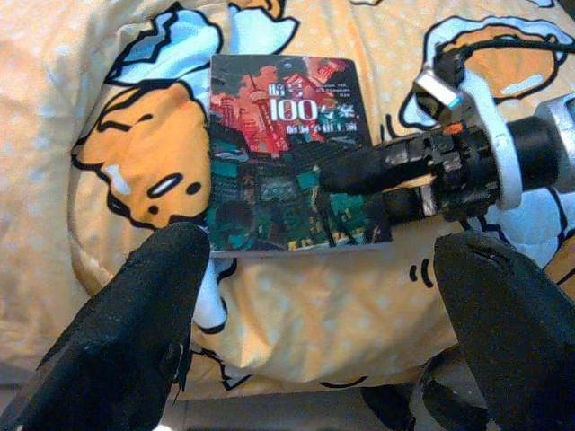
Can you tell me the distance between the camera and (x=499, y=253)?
0.082m

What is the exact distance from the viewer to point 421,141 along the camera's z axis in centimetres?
23.3

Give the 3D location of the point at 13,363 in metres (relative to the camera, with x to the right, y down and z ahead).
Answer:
(-0.253, 0.134, 0.334)

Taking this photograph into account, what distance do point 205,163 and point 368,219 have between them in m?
0.132

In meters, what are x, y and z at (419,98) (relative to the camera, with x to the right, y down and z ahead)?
(0.093, -0.086, 0.263)

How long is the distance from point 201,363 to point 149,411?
39.0 cm

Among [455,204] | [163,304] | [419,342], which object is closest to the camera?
[163,304]

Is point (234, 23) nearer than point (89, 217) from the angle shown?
No

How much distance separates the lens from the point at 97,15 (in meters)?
0.298

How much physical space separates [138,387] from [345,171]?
8.65 inches

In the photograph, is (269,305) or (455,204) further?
(269,305)

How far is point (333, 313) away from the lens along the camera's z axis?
1.006 feet

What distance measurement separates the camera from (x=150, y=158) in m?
0.281

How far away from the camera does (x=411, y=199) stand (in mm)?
275

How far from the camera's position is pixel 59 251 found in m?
0.285

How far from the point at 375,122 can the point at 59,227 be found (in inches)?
11.06

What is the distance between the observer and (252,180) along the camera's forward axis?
291 mm

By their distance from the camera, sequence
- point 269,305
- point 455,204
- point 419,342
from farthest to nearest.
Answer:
point 419,342, point 269,305, point 455,204

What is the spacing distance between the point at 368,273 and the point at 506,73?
0.259 meters

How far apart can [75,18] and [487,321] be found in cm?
36.0

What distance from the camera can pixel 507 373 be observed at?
7.1 centimetres

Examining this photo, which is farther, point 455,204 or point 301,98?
point 301,98

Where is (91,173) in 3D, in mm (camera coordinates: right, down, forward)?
(-161, -35, 294)
